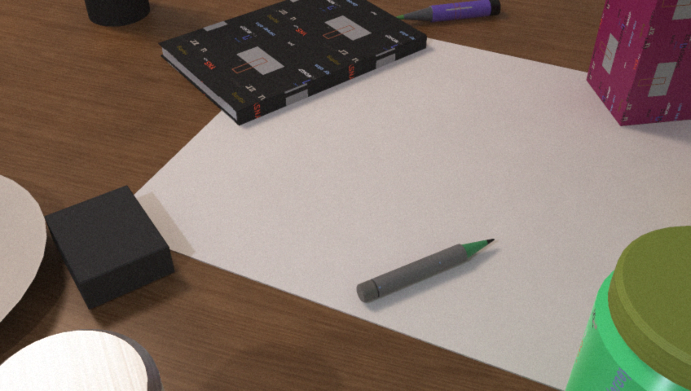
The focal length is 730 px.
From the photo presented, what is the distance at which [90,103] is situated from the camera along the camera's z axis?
0.608 meters

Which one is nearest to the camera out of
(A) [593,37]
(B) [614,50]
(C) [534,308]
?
(C) [534,308]

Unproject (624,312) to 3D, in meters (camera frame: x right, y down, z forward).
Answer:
(0.093, 0.039, 0.245)

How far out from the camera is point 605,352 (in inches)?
10.07

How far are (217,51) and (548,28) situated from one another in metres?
0.313

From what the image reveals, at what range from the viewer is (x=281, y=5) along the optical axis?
70.8 centimetres

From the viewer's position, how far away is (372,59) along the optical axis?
63.5cm

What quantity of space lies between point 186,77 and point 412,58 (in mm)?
201

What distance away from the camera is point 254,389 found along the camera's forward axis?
0.397 m

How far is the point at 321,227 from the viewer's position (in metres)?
0.492

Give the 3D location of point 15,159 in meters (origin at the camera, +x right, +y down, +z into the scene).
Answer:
(-0.249, -0.027, 0.551)

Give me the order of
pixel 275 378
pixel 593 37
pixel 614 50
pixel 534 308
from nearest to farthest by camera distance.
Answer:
pixel 275 378
pixel 534 308
pixel 614 50
pixel 593 37

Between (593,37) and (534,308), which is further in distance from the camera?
(593,37)

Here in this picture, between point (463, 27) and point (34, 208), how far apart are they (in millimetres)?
425

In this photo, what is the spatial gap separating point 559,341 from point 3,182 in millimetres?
373

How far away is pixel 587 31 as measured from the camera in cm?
69.6

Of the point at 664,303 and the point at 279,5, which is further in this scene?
the point at 279,5

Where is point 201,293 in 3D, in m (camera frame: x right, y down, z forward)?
(-0.088, 0.060, 0.449)

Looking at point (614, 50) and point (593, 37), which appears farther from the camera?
point (593, 37)

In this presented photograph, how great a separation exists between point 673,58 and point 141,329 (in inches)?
16.52

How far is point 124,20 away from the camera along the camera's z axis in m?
0.706

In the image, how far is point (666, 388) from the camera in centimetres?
23.9

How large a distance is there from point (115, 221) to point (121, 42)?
28.0cm
